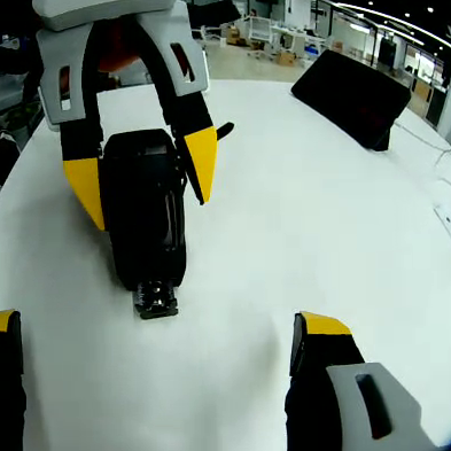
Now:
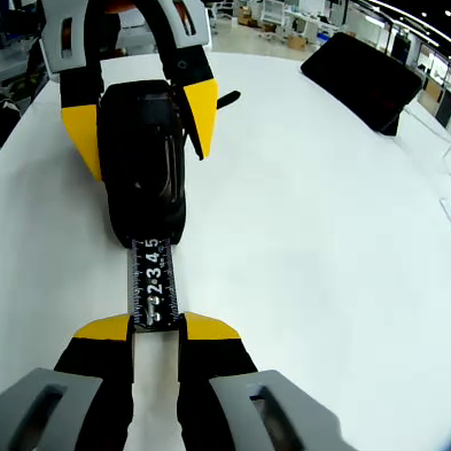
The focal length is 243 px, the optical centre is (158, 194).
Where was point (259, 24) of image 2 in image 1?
[248, 43]
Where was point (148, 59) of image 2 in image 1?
[145, 94]
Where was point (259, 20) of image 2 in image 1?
[247, 38]
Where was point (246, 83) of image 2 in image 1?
[240, 112]
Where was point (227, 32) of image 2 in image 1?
[217, 53]
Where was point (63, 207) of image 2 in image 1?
[68, 248]
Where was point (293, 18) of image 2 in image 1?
[280, 34]
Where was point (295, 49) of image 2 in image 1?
[284, 66]
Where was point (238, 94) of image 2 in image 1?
[232, 125]
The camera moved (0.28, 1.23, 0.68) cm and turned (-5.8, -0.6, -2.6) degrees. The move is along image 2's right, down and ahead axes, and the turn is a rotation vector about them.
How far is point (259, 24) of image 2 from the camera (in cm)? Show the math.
Match in image 1: (248, 43)
Lens distortion: too large to triangulate
Depth ≈ 314.3 cm
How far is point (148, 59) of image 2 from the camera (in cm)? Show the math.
Match in image 1: (145, 94)
Lens distortion: too large to triangulate
Depth ≈ 43.1 cm
